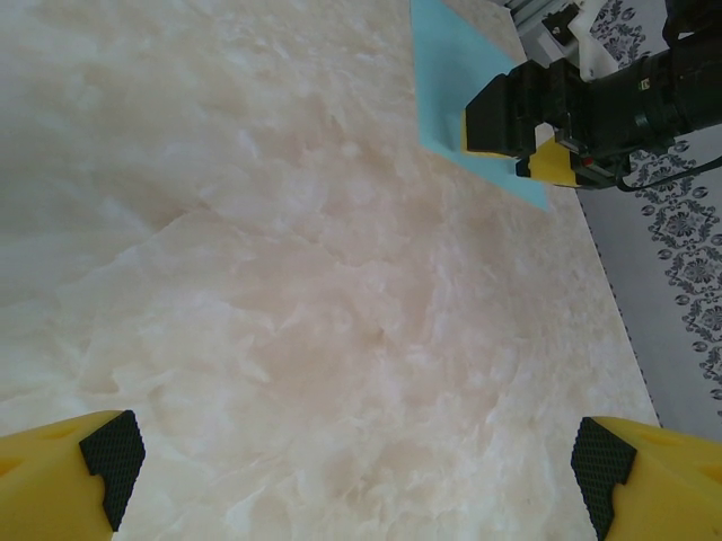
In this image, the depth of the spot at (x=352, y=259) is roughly 283 millimetres.
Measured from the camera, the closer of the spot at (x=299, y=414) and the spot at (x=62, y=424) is the spot at (x=62, y=424).
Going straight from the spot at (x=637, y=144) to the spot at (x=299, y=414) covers 288 millimetres.
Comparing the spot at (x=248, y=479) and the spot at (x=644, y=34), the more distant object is the spot at (x=644, y=34).
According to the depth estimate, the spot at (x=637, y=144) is 305 millimetres from the camera.
